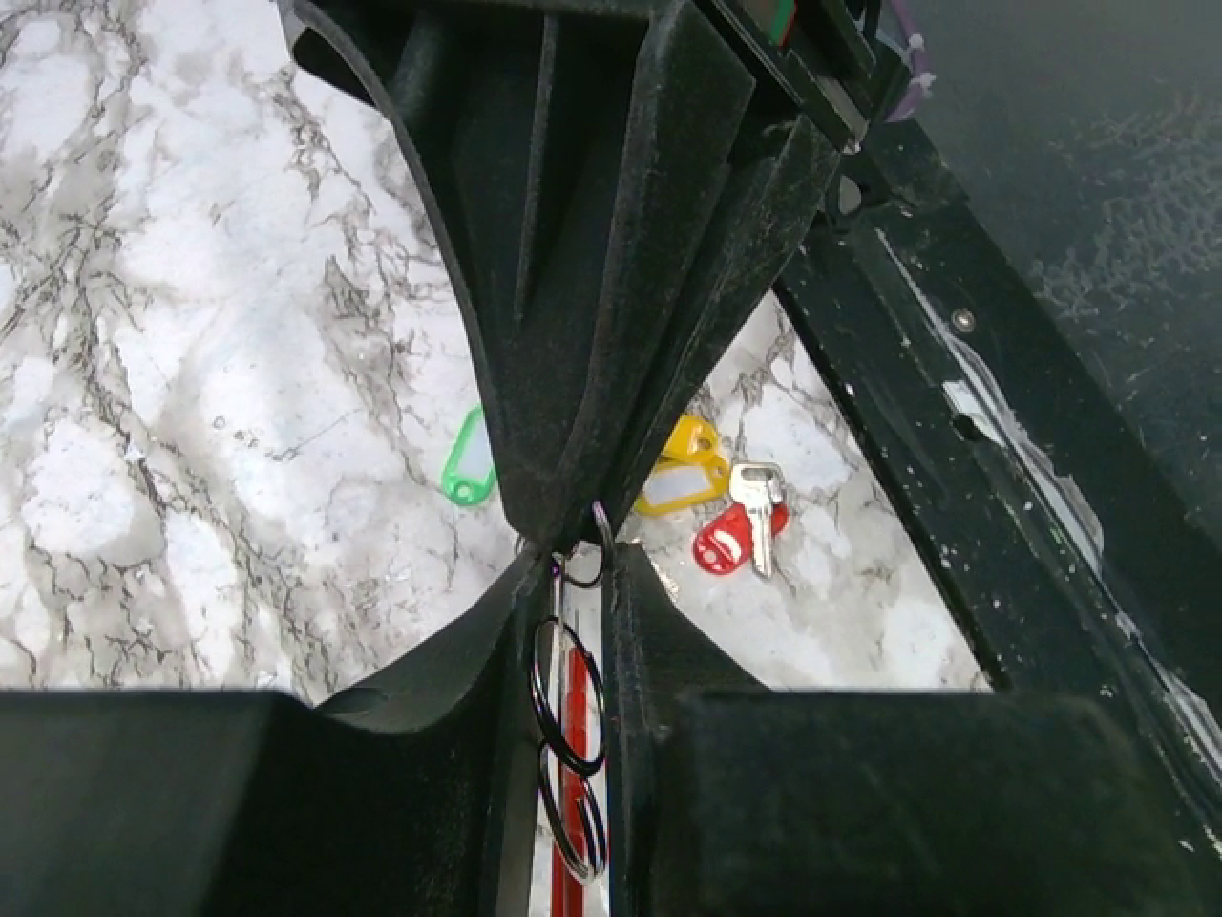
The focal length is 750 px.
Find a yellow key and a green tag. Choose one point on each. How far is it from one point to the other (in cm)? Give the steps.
Yellow key: pixel (694, 440), depth ~ 33.6 cm
Green tag: pixel (468, 478), depth ~ 32.7 cm
Gap in the image plane ~ 10.1 cm
Depth gap = 33.6 - 32.7 = 0.9 cm
Straight-line distance = sqrt(gap in the image plane**2 + depth gap**2) = sqrt(10.1**2 + 0.9**2) = 10.1 cm
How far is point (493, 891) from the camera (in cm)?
7.3
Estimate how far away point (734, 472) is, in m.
0.34
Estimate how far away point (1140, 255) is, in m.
0.41
